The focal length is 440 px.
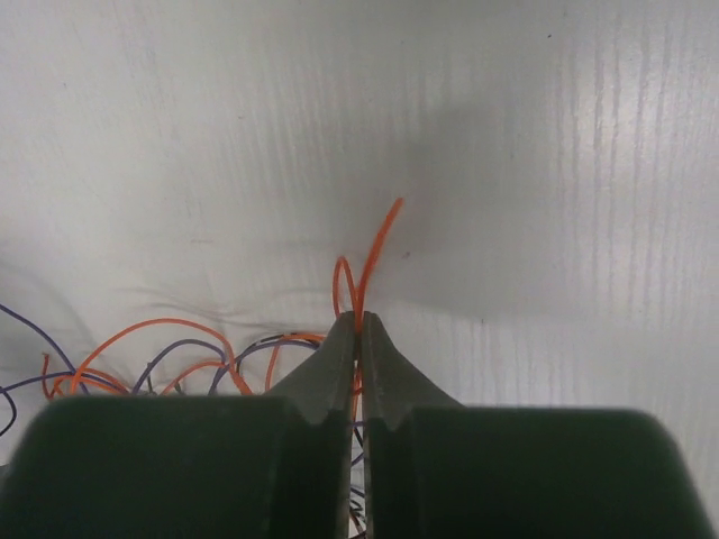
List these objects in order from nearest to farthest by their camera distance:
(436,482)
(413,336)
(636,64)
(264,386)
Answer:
(436,482) → (636,64) → (413,336) → (264,386)

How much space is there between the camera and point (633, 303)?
15.4cm

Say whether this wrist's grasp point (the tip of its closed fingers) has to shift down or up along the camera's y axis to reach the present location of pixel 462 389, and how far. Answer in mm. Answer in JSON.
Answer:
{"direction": "down", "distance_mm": 32}

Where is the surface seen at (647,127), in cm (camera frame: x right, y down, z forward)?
(8.7, -4.4, 13.4)

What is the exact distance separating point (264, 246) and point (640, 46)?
145 millimetres

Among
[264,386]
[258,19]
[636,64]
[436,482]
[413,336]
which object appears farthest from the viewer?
[264,386]

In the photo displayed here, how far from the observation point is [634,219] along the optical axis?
0.14 meters

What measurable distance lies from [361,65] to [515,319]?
0.11 metres

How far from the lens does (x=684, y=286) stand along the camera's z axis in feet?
0.48

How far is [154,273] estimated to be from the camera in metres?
0.20

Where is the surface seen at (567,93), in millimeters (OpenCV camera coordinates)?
(63, -55, 136)

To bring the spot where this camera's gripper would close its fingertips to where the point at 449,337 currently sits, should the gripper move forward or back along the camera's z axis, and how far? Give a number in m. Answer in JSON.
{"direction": "forward", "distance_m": 0.027}

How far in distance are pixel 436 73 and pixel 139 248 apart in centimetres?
15.0

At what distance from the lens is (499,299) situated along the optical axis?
0.543 feet

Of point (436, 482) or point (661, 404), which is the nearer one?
point (436, 482)

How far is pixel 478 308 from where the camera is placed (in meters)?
0.17

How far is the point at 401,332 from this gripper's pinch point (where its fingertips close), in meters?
0.04

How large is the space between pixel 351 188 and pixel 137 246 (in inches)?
4.26

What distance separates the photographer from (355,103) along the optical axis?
0.503 ft

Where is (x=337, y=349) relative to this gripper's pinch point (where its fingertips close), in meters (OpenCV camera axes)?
(-0.005, 0.002, -0.043)

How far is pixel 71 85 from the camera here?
0.589 ft

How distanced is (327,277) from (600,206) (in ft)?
0.34

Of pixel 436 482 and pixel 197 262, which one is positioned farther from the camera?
pixel 197 262

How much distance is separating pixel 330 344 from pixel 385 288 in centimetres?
6.8

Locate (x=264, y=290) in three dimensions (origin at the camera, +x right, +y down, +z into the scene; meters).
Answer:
(-0.044, 0.009, 0.191)

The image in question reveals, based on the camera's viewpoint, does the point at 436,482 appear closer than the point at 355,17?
Yes

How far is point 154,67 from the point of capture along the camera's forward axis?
0.549 feet
